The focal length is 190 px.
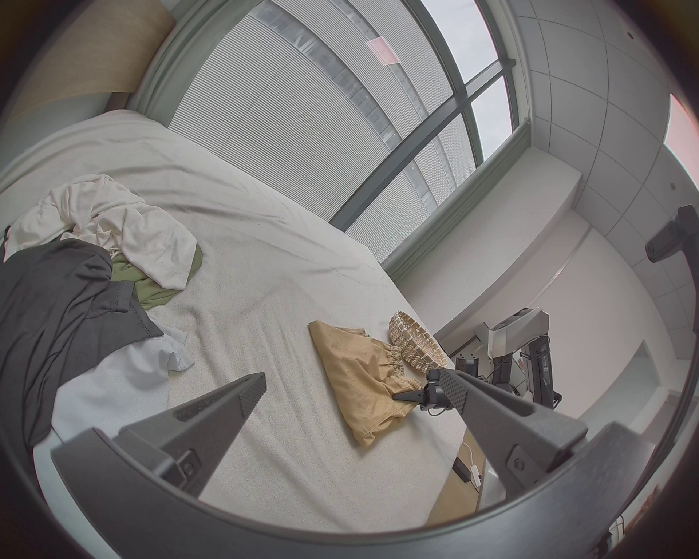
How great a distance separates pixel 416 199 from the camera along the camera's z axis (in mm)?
1643

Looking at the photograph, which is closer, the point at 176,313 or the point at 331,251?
the point at 176,313

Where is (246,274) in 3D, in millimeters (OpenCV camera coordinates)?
(-220, -11, 376)

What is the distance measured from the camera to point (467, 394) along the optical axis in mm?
68

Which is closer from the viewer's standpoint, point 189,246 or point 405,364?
point 189,246

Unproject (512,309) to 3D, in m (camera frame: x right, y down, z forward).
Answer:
(2.103, 0.388, 1.932)

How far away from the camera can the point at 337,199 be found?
1.436 m

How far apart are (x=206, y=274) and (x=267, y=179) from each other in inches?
40.98

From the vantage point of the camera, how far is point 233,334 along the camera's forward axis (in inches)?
10.37

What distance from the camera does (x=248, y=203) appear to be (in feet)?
2.032

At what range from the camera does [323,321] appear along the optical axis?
45.7cm

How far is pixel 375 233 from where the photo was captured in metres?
1.732

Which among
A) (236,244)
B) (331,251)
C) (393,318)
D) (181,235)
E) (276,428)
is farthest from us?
(331,251)

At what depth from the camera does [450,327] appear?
205.8 cm

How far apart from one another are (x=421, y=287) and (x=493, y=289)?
0.853m

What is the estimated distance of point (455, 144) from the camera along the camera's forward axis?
1.396 metres

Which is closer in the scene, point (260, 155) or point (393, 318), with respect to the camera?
point (393, 318)

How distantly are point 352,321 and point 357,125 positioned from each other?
4.210 feet

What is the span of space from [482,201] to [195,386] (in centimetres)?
263.5

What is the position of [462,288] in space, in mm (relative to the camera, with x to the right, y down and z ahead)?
(1209, 89, 1817)

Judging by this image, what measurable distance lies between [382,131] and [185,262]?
1.499 metres

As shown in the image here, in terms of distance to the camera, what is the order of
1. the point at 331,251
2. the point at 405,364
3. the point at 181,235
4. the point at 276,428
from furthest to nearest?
the point at 331,251 → the point at 405,364 → the point at 181,235 → the point at 276,428

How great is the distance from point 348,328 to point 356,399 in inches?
8.83
